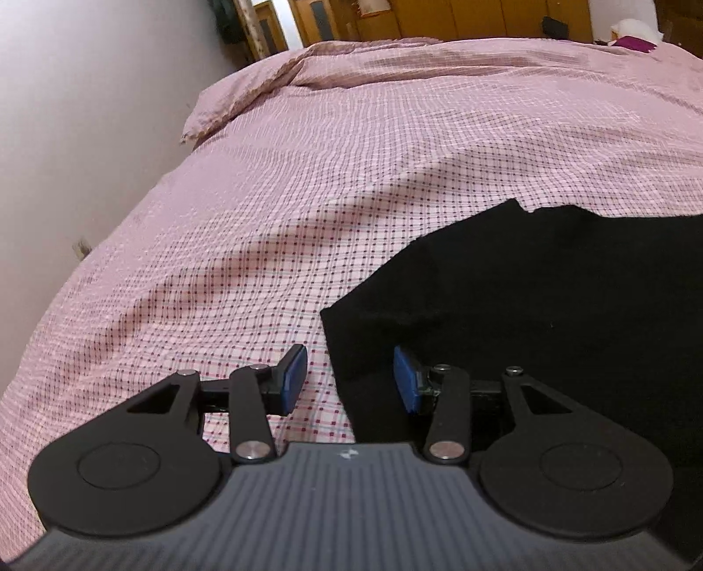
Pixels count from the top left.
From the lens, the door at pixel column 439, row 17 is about 183.2 cm away.
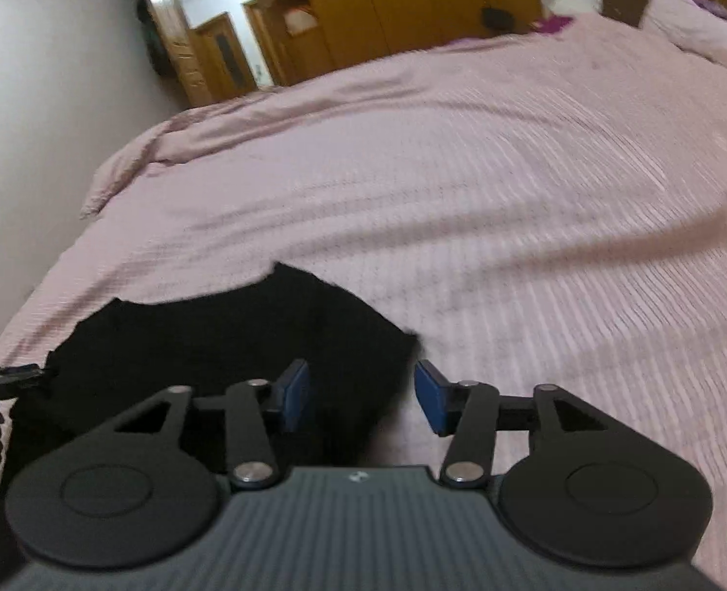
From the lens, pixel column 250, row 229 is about 41.7 cm away.
